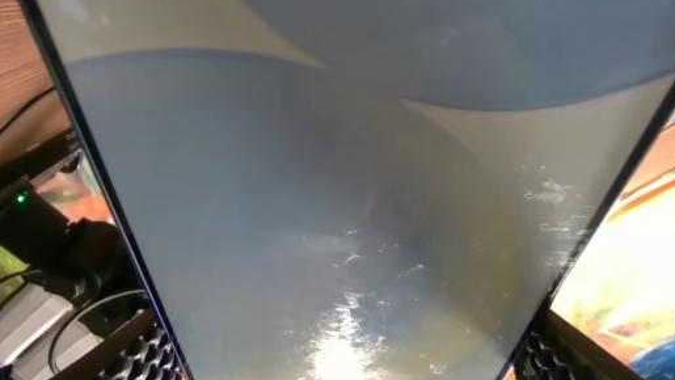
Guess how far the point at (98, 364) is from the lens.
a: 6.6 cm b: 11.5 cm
a
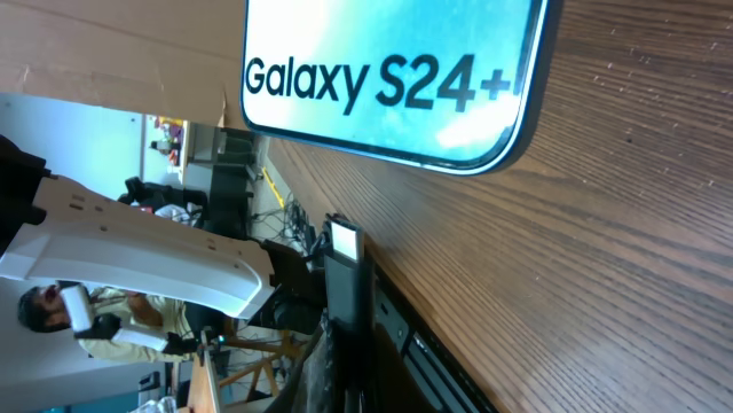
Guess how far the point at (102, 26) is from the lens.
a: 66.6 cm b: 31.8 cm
a
